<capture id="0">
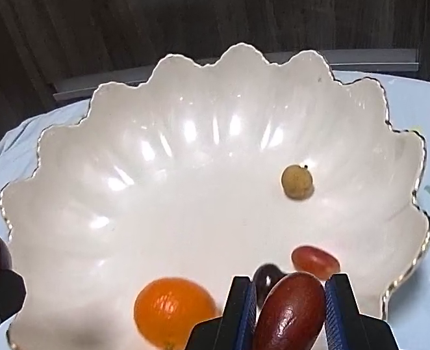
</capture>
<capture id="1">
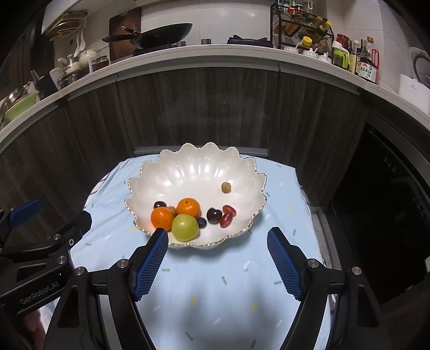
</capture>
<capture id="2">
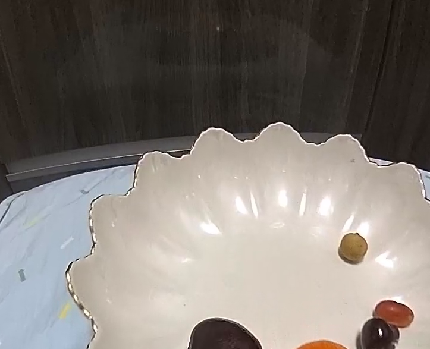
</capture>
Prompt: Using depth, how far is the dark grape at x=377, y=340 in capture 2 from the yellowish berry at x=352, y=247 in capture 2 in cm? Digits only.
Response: 9

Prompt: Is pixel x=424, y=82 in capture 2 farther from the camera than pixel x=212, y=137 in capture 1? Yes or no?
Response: No

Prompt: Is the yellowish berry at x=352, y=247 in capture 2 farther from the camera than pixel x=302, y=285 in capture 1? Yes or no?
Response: Yes

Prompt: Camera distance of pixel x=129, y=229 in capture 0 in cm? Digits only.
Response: 30

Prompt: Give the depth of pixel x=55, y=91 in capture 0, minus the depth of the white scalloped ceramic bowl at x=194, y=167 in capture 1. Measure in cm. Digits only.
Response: 23

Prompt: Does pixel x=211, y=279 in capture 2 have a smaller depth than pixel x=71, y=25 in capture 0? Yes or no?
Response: Yes

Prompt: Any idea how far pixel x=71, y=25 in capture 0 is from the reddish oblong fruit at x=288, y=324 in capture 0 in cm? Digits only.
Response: 57

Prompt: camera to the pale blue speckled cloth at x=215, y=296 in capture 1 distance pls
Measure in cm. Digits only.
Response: 22

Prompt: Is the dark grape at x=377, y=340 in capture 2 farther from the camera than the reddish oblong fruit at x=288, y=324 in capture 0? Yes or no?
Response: Yes

